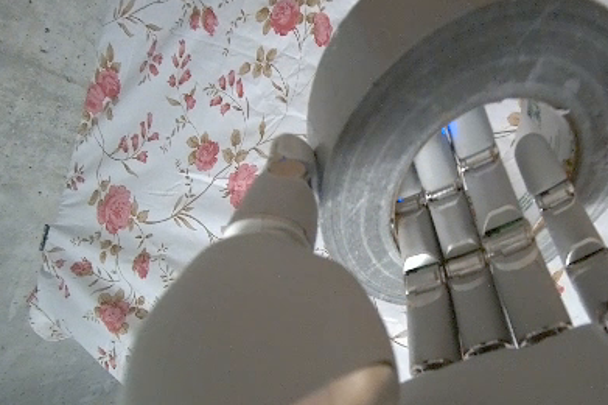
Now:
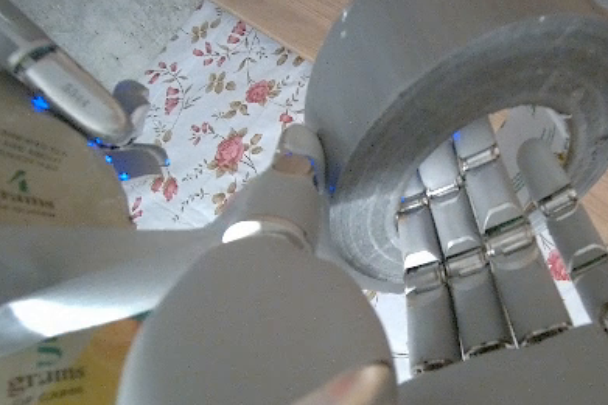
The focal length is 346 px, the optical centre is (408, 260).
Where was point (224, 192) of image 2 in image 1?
[266, 5]
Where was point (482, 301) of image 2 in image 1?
moved
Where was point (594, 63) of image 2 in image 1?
moved
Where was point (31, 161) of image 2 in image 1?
out of view
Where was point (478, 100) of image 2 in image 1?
moved
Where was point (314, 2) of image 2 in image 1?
out of view
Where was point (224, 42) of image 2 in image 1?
out of view
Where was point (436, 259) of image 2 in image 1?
moved
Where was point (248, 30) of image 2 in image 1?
out of view
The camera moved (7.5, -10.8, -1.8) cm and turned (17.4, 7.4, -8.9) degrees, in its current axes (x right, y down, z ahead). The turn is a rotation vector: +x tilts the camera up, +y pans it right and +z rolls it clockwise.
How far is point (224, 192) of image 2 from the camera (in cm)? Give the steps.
Match in image 1: (266, 5)
Lens distortion: small, but non-square pixels can throw off triangulation
Estimated depth ≈ 58.2 cm
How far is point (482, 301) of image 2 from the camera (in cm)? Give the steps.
Match in image 1: it moved, so can't triangulate
Estimated depth ≈ 10.5 cm
